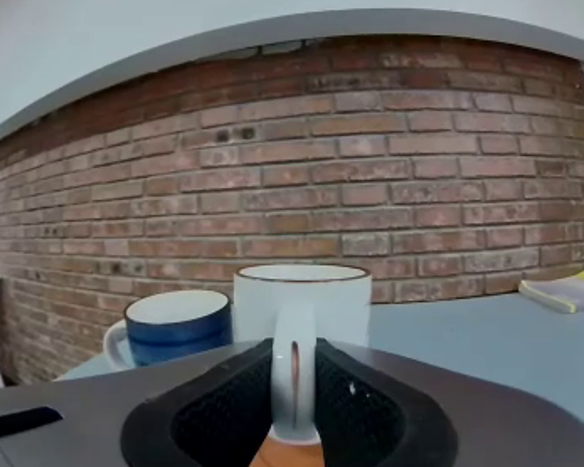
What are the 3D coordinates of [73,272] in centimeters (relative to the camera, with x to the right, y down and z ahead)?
(-77.3, 15.1, 73.8)

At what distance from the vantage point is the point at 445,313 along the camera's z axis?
0.489m

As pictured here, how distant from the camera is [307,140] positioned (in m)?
0.585

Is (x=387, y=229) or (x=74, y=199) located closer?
(x=387, y=229)

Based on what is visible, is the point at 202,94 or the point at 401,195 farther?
the point at 202,94

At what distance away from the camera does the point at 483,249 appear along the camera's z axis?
1.742 ft

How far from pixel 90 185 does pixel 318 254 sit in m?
0.767

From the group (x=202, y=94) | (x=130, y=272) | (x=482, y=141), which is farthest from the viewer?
(x=130, y=272)

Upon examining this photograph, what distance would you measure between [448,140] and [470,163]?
0.078 m

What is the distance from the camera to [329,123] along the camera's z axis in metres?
0.573

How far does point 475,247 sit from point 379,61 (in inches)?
20.48

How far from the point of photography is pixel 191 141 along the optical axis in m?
0.633

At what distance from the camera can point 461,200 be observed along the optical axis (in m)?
0.534

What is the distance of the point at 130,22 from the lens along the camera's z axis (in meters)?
0.500

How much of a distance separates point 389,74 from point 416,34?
0.156 meters

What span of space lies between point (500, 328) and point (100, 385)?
557 mm

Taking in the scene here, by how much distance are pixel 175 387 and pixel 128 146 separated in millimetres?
815

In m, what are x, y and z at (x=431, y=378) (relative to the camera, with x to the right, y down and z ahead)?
(0.047, 0.050, 0.075)

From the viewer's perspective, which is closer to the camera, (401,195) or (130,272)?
(401,195)

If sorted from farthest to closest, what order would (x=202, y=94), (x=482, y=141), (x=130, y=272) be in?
(x=130, y=272), (x=202, y=94), (x=482, y=141)

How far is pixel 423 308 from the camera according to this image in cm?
53.1

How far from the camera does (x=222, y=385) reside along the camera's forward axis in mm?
74

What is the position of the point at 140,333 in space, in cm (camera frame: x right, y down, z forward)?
(-9.2, 6.2, 13.8)
